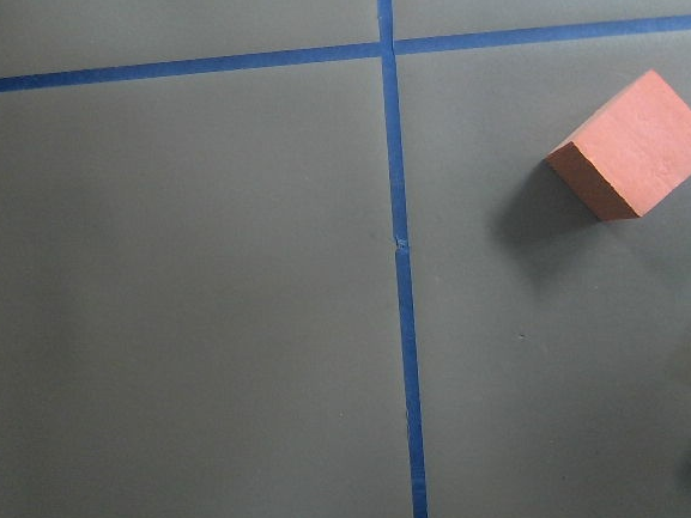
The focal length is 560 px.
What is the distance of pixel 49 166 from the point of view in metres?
0.392

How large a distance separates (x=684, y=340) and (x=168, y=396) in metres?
0.355

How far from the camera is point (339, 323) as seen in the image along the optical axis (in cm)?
38.3

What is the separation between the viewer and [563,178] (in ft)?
1.222

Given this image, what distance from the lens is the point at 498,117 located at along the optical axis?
0.376 meters

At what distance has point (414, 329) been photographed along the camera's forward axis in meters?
0.381

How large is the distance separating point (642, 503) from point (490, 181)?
0.798ft

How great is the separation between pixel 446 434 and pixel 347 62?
0.864 ft

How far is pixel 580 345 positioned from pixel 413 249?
0.130m

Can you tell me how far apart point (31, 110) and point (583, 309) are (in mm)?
405

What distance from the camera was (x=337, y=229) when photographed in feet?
1.256

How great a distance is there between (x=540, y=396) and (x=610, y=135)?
17.6 centimetres

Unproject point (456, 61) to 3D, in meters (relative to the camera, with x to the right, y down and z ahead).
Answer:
(0.075, -0.133, 0.377)

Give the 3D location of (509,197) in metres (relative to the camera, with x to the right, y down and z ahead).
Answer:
(0.111, -0.041, 0.377)

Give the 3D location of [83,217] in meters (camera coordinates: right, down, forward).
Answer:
(-0.183, -0.029, 0.391)

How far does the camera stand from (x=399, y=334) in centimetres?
38.2

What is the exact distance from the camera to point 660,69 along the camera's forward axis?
371mm

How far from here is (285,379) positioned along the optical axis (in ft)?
1.266
